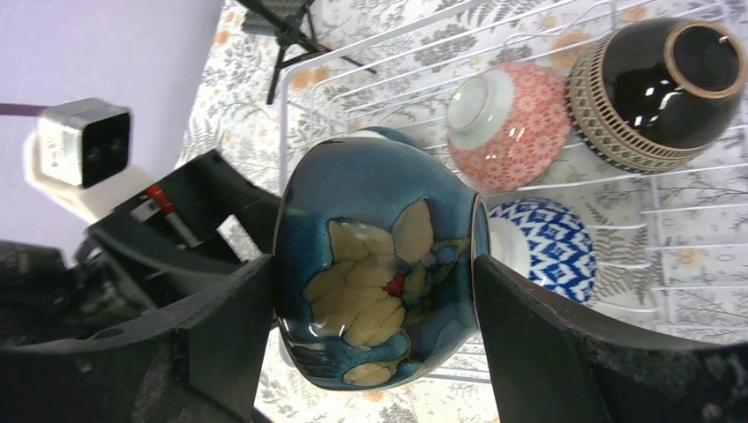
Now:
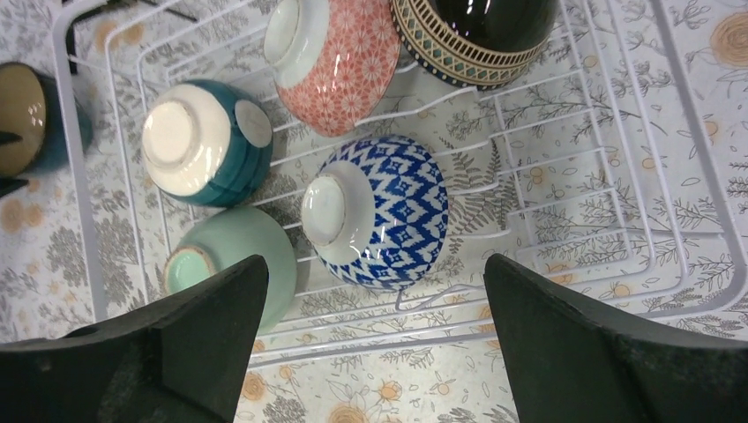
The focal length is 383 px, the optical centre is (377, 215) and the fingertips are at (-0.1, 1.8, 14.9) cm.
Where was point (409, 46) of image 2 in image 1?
[580, 130]
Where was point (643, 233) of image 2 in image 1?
out of view
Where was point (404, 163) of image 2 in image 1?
[561, 230]
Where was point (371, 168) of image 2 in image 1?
[531, 231]
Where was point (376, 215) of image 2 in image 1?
[530, 272]
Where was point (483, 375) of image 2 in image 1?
out of view
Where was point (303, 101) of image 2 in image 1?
[475, 163]
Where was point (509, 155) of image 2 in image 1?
[659, 232]
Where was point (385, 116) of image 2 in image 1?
[546, 186]
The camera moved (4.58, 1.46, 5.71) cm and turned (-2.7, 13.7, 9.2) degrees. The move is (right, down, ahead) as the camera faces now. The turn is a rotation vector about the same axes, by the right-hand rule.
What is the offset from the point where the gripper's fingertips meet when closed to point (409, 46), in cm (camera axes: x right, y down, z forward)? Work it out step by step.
Match in image 1: (580, 130)
Lens distortion: small
Without the rotation = (580, 130) rotated by (2.7, -13.7, -9.2) degrees = (460, 97)
Shift in x = 460 - 409 = 51 px
Pixels from centre = 460 - 377 = 83 px
Depth = (focal length · move right - pixels from centre · move ahead) / shift = (383 · 4.58 - 83 · 5.71) / 51 = (1754.14 - 473.93) / 51 = 1280.21 / 51 = 25.1 cm
Right of the camera = (x - centre x) · depth / focal length = (409 - 377) · 25.1 / 383 = 2.1 cm
Down from the camera = (y - centre y) · depth / focal length = (46 - 215) · 25.1 / 383 = -11.1 cm
From the fingertips = (right, down, depth) - fingertips = (2.1, -11.1, 25.1) - (-0.1, 1.8, 14.9) = (2.2, -12.9, 10.2) cm
Between the fingers? no
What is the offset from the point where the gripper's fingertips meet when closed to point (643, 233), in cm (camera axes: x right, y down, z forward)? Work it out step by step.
Match in image 1: out of view, so can't triangulate
Estimated depth ≈ 28.1 cm
Right of the camera ≈ 19.8 cm
Down from the camera ≈ 1.3 cm
From the fingertips = (right, down, depth) - fingertips = (19.8, 1.3, 28.1) - (-0.1, 1.8, 14.9) = (19.9, -0.5, 13.2) cm
Between the fingers? no
